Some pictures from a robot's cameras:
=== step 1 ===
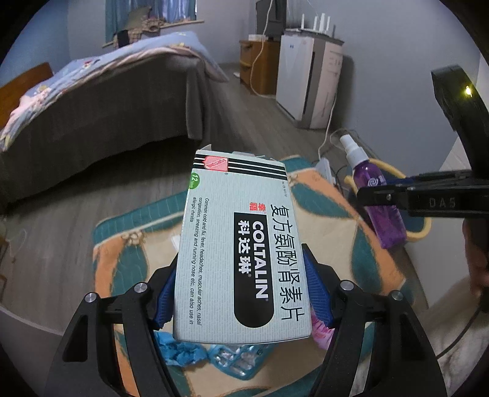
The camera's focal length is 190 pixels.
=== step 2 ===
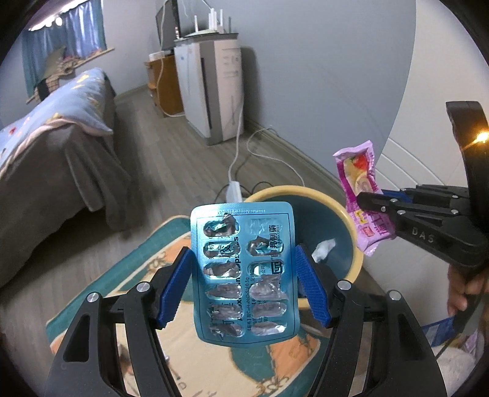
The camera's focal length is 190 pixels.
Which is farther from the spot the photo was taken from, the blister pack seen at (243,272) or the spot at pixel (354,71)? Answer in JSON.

{"estimate": "spot at pixel (354,71)"}

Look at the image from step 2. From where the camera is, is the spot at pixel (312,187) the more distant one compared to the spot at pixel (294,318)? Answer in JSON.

{"estimate": true}

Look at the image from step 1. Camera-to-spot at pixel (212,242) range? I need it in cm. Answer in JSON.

{"estimate_cm": 9.7}

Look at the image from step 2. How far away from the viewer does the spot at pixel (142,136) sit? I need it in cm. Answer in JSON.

{"estimate_cm": 113.1}

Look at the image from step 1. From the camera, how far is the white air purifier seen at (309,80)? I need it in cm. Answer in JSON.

{"estimate_cm": 80.5}

